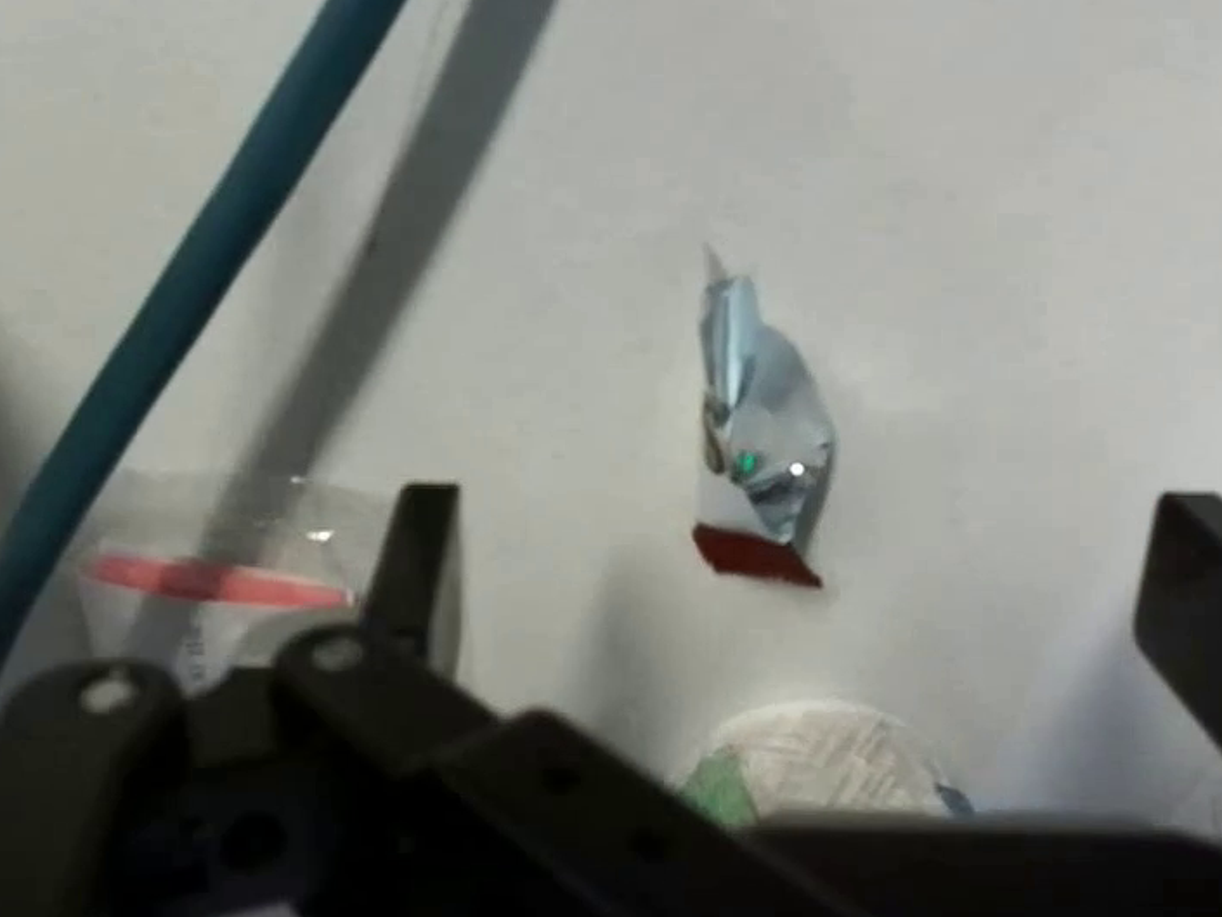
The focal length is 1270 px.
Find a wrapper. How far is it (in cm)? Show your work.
Position in the image: (770, 437)
Edge pixels: (700, 417), (830, 420)
Size in the image = √((830 - 700)² + (420 - 417)²) = 130 px
True size ≈ 2.1 cm
Depth = focal length × true size / size in the image = 1270 × 2.1 / 130 = 20.5 cm
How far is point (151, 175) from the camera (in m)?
0.183
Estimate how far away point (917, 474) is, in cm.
20.5
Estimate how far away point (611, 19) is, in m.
0.170
